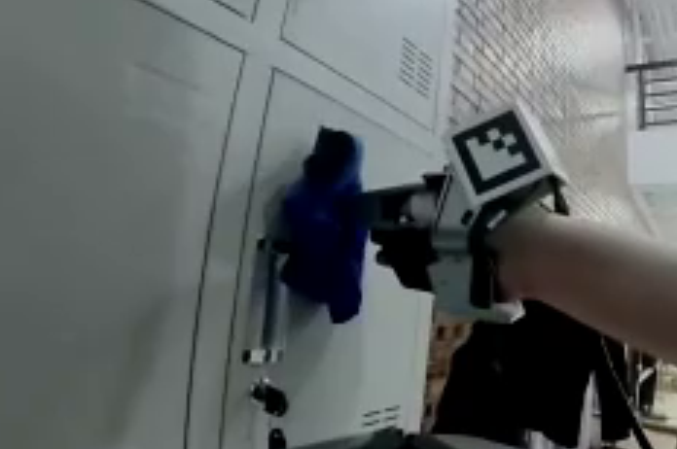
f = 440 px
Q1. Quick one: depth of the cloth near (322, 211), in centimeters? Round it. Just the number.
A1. 36

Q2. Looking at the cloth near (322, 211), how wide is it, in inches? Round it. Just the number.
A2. 3

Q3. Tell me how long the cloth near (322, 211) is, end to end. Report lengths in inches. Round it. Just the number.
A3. 6

